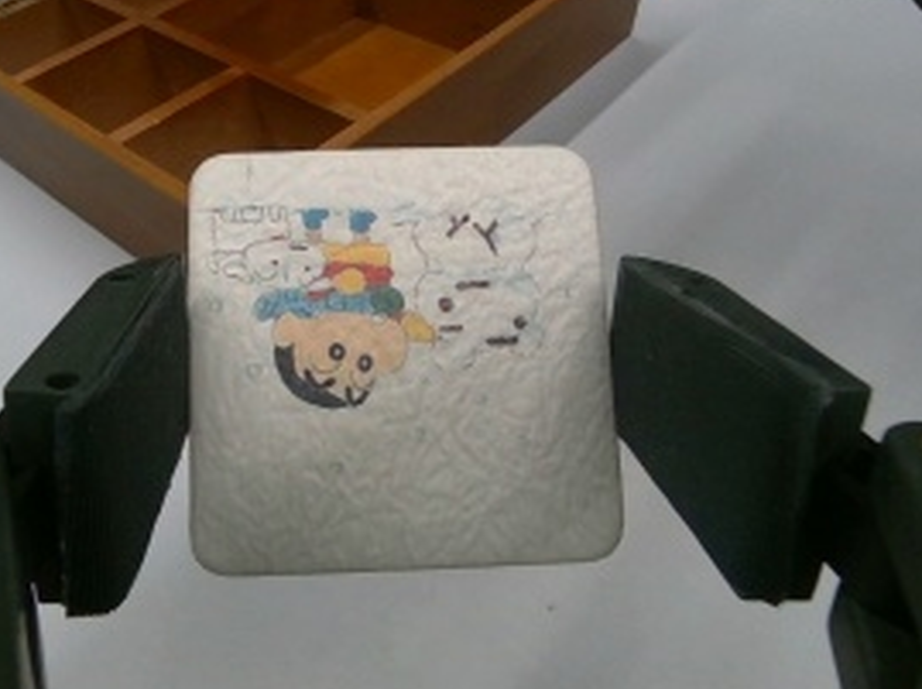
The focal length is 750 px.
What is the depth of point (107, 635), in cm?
18.6
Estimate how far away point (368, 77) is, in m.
0.354
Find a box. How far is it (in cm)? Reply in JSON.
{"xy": [159, 42], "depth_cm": 30.0}
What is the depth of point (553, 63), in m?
0.318
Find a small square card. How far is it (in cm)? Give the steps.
Location: (406, 423)
Edges: (392, 152), (408, 567)
Size in the image = sqrt((408 - 392)^2 + (567 - 152)^2) = 415 px
Actual size ≈ 5.3 cm
Distance = focal length * actual size / size in the image = 750 * 5.3 / 415 = 9.6 cm
